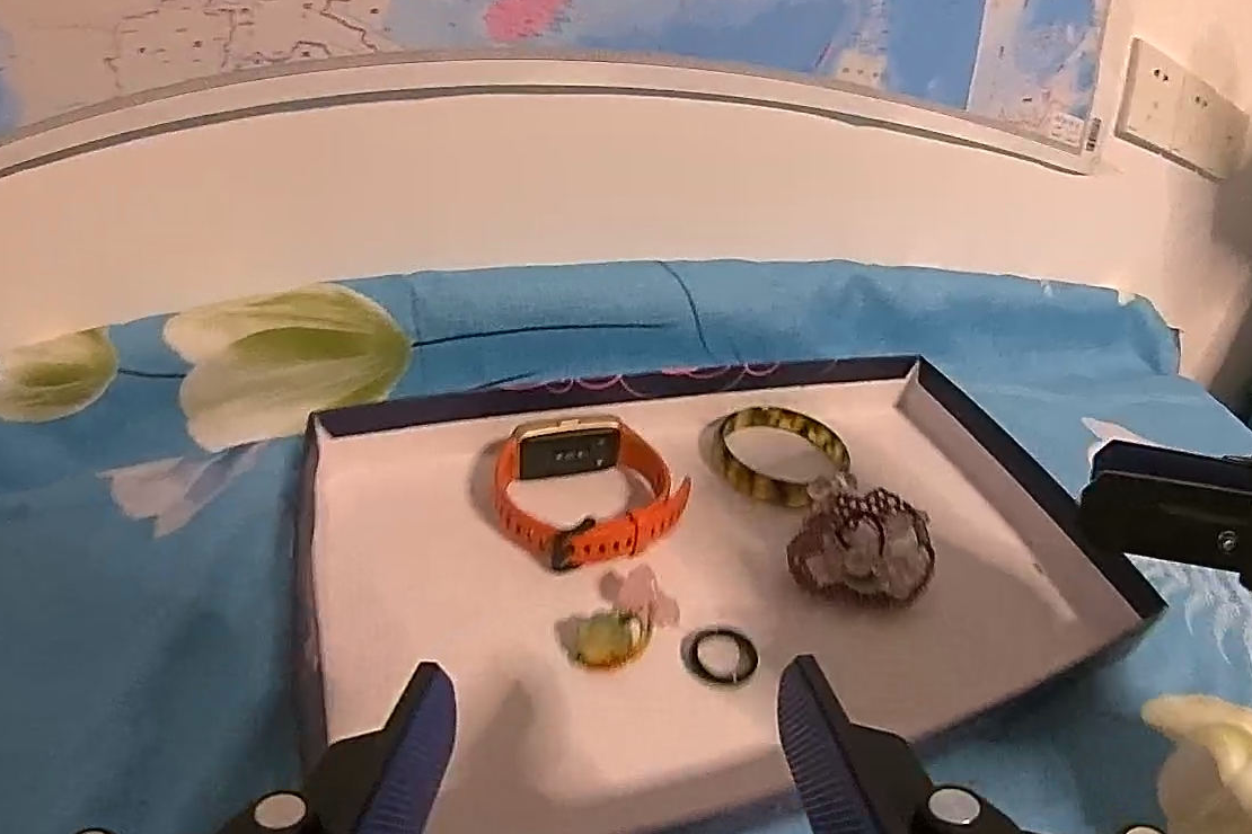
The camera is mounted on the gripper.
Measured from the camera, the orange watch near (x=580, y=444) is 26.9 centimeters away.
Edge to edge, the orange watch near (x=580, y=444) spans 6.8 centimeters.
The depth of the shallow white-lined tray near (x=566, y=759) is 18.5 centimeters.
